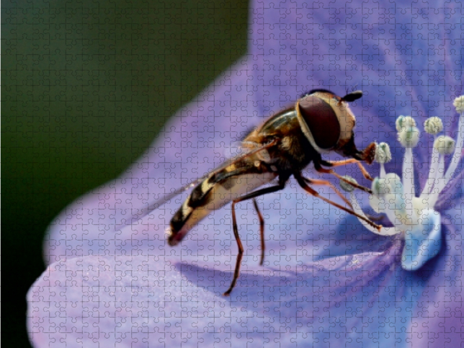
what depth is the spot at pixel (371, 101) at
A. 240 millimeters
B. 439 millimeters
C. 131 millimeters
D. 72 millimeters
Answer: D. 72 millimeters
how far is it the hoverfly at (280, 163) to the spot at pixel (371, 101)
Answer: 12 millimeters
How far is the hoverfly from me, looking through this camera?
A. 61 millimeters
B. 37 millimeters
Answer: A. 61 millimeters
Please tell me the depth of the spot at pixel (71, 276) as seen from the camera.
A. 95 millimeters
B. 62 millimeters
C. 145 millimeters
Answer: B. 62 millimeters
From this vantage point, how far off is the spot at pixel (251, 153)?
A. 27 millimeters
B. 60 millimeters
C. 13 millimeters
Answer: B. 60 millimeters
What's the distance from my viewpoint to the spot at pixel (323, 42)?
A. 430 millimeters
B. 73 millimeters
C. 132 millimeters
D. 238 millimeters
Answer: B. 73 millimeters
